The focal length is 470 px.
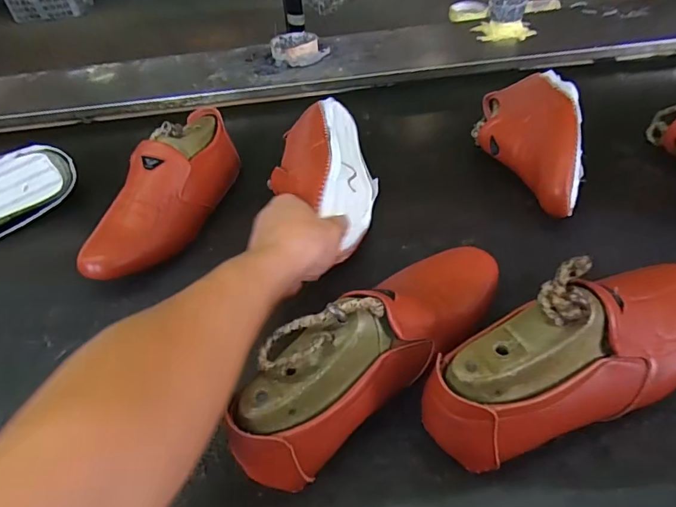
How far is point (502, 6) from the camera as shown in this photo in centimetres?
82.4

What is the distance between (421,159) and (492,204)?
0.123 metres

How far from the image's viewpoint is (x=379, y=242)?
0.512 metres

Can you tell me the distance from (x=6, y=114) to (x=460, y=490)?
91.9cm

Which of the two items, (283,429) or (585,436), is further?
(585,436)

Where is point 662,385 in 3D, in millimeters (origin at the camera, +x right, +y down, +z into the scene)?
(230, 94, 342)

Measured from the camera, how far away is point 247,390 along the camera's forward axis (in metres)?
0.305

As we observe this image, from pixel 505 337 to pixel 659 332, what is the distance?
0.129 m

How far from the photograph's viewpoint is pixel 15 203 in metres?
0.581

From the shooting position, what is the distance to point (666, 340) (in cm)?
35.0

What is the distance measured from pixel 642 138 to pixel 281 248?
0.547m

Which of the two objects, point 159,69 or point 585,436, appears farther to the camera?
point 159,69

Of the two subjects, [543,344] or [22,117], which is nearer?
[543,344]

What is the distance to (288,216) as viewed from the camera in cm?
39.3

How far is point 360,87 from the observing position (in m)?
0.789

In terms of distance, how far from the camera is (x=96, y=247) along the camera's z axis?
1.589 feet

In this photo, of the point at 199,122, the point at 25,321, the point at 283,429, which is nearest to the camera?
the point at 283,429

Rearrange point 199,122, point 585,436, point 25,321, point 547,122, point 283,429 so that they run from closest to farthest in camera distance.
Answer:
point 283,429, point 585,436, point 25,321, point 547,122, point 199,122

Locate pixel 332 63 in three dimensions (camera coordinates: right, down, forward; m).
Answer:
(-0.011, -0.330, 0.815)

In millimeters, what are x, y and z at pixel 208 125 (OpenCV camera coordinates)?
(-168, -165, 597)

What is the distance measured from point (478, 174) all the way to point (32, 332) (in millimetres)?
531

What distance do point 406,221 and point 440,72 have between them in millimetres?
401

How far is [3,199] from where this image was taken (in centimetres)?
57.5
